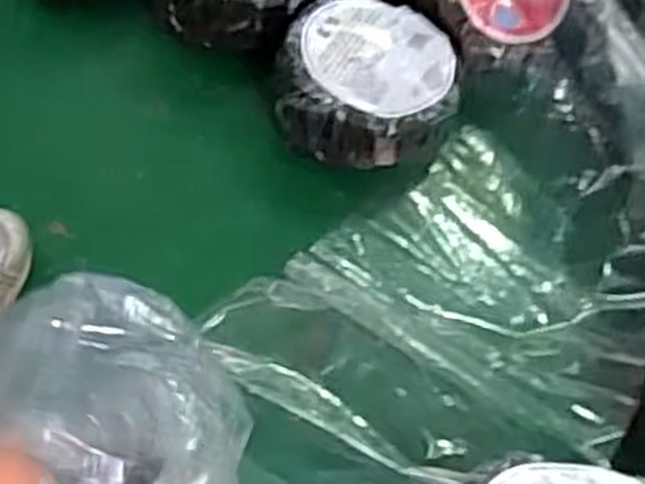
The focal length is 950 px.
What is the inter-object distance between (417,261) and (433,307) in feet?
0.166

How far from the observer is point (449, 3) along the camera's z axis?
973 millimetres

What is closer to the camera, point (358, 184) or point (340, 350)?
point (340, 350)

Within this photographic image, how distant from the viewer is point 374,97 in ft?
2.991

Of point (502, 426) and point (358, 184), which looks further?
point (358, 184)

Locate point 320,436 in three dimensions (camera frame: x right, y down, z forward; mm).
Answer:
(-3, 151, 747)

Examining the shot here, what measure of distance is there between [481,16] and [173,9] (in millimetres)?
310

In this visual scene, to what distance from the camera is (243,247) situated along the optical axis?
0.875 metres

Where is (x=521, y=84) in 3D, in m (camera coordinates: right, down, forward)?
(0.194, -0.156, 0.975)

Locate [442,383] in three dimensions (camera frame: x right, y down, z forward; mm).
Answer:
(102, 123, 847)

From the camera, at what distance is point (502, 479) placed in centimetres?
63.8

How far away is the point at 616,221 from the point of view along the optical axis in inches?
36.71

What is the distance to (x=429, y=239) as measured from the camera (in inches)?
36.74

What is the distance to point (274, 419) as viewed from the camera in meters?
0.756

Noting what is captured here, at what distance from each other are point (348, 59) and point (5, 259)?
1.243ft

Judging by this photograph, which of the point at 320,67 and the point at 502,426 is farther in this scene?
the point at 320,67

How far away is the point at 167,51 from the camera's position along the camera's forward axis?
1.000m

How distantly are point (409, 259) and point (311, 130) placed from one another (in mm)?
154

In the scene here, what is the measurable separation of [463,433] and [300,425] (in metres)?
0.160

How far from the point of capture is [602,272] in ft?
3.030

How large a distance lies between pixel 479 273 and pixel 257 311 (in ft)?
0.712
